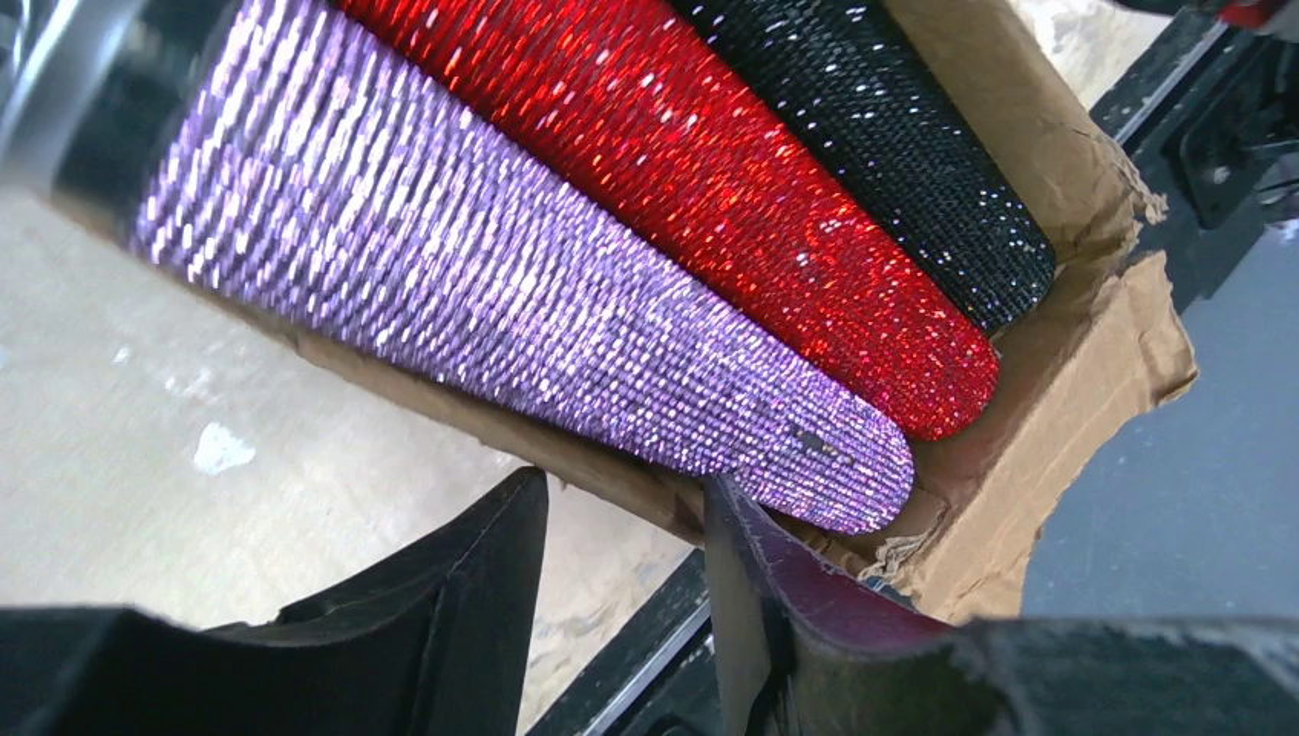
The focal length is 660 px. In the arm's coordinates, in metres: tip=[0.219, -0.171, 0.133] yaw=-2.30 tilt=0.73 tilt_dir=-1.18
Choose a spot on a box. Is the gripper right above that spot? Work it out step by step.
Box: at (1097, 359)
Where the gripper would land: (524, 375)
Error right in the image ≈ 0.139 m
Error up in the image ≈ 0.021 m
Image right, in the arm's axes = (cos(yaw), sin(yaw)) = (cos(-2.30), sin(-2.30)) = (-0.666, -0.746)
Image up, in the arm's axes = (-sin(yaw), cos(yaw)) = (0.746, -0.666)
Move = error right × image right + error up × image up = 0.139 × (-0.666, -0.746) + 0.021 × (0.746, -0.666) = (-0.077, -0.118) m
New position = tip + move = (0.219, -0.171) + (-0.077, -0.118) = (0.142, -0.289) m
Length of the move = √((-0.077)² + (-0.118)²) = 0.141 m
Lined up (within 0.02 m)? 0.141 ≥ 0.02, so no
